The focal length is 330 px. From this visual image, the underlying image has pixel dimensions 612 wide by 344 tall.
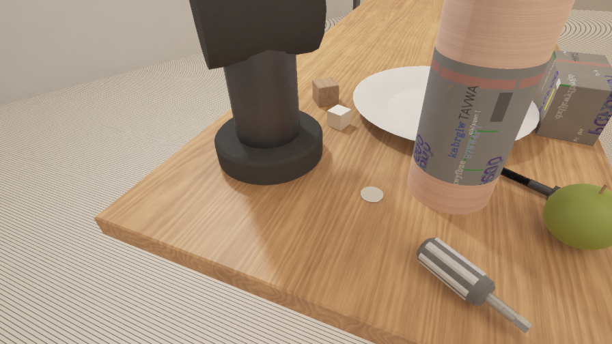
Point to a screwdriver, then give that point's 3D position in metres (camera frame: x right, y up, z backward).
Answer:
(465, 279), at (0.124, -0.084, -0.258)

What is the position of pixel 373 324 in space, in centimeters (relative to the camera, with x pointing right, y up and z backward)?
(5.2, -11.9, -25.7)

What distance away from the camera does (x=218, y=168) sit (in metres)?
0.417

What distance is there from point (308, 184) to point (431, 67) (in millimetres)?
179

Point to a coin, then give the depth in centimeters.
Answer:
[371, 194], 36.7 centimeters

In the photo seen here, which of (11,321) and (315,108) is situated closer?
(315,108)

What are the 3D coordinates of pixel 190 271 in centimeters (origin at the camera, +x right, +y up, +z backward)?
(-41.2, -35.4, -117.6)

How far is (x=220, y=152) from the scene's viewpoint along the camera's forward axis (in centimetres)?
38.9

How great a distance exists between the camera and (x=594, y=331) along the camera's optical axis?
0.807ft

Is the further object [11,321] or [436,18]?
[11,321]

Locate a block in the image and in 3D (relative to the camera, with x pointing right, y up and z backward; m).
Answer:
[325,92], at (0.031, 0.125, -0.520)

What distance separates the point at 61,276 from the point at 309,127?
1237 millimetres

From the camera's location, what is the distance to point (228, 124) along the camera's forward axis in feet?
1.421

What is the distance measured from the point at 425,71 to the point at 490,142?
13.55 inches

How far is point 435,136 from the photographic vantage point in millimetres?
307

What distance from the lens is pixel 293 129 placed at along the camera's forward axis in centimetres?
39.1

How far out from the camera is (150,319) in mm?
1043

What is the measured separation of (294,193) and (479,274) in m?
0.198

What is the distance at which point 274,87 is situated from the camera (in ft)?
1.125

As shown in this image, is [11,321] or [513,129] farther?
[11,321]
